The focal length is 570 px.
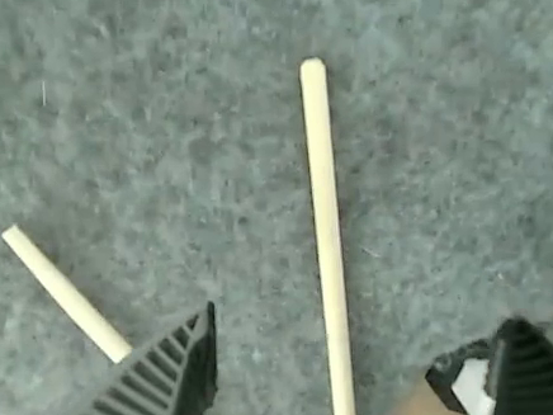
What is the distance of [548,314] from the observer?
0.151 metres

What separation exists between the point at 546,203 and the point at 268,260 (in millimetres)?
71

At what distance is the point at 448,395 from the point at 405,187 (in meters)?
0.059

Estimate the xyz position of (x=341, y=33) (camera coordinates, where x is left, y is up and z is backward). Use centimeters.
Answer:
(-1.5, 4.0, -13.3)

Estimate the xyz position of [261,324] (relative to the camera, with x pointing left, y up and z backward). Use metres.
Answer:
(0.004, -0.030, -0.148)

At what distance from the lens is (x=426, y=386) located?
6.08 inches

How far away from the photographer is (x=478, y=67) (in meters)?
0.137

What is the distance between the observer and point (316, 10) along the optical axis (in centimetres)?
13.2

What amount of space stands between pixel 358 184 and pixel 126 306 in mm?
67

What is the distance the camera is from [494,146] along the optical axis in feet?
0.463

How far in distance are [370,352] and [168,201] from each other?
0.066 m

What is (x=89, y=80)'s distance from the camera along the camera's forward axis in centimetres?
13.3

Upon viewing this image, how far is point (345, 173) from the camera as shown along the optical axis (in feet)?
0.461

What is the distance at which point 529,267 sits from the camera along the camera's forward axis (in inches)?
5.83

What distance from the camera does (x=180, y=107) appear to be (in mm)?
135

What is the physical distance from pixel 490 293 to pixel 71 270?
0.107 metres

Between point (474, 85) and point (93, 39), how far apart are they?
0.089 meters

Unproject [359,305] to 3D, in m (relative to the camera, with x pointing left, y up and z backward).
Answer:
(-0.022, -0.025, -0.148)
